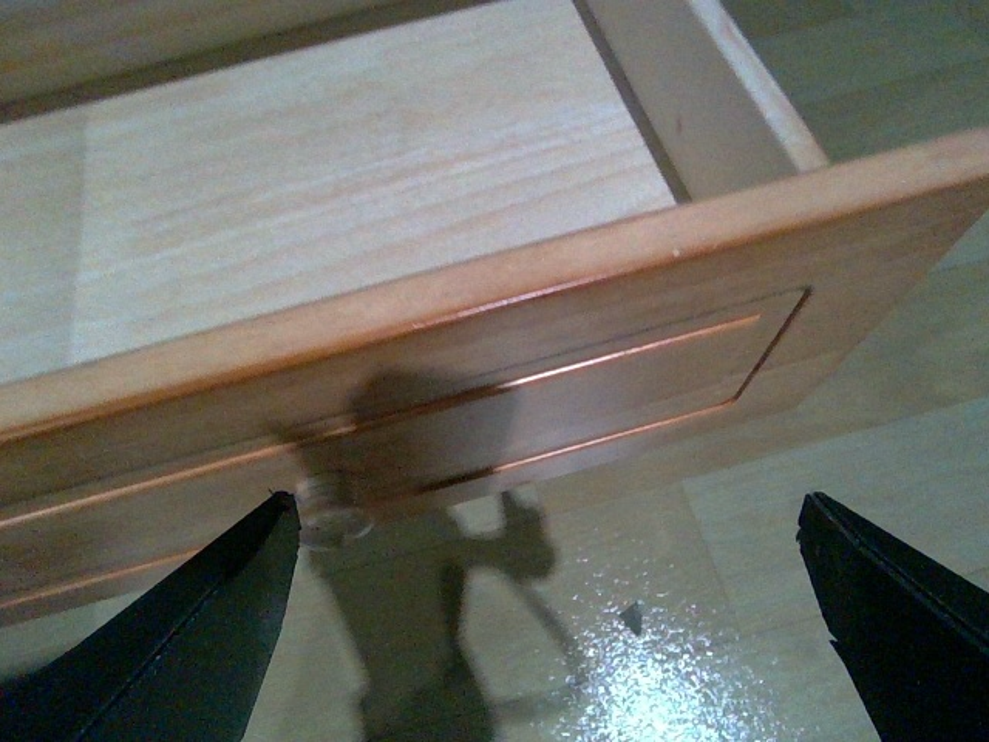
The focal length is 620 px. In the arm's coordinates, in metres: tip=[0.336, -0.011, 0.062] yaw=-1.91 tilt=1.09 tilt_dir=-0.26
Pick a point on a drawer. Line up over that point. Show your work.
Drawer: at (592, 289)
Where the gripper would land: (582, 710)
Gap right in the image ≈ 0.010 m
Gap up in the image ≈ 0.043 m
Image right, in the arm's axes = (cos(yaw), sin(yaw)) = (cos(-1.91), sin(-1.91)) = (-0.333, -0.943)
Image up, in the arm's axes = (-sin(yaw), cos(yaw)) = (0.943, -0.333)
Move = gap right × image right + gap up × image up = 0.010 × (-0.333, -0.943) + 0.043 × (0.943, -0.333) = (0.037, -0.024) m
Goal = tip + move = (0.336, -0.011) + (0.037, -0.024) = (0.373, -0.035) m
Length of the move = √(0.037² + (-0.024)²) = 0.044 m
Lined up already (within 0.02 m)? 0.044 ≥ 0.02, so no
